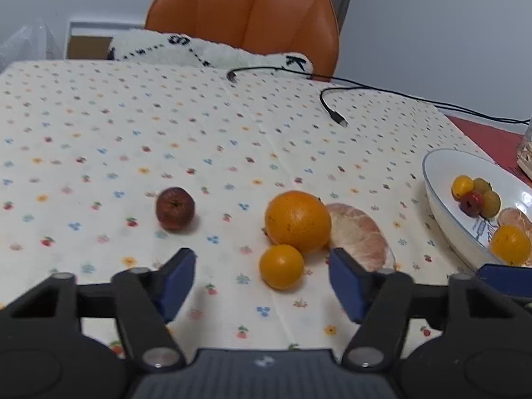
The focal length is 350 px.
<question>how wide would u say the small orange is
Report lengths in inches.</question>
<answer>Probably around 1.0 inches.</answer>
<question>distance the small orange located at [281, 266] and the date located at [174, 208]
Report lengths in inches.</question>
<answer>Close to 2.8 inches.</answer>
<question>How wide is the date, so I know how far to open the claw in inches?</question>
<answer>I'd say 1.0 inches.</answer>
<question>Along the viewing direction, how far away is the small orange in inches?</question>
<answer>Somewhere near 7.3 inches.</answer>
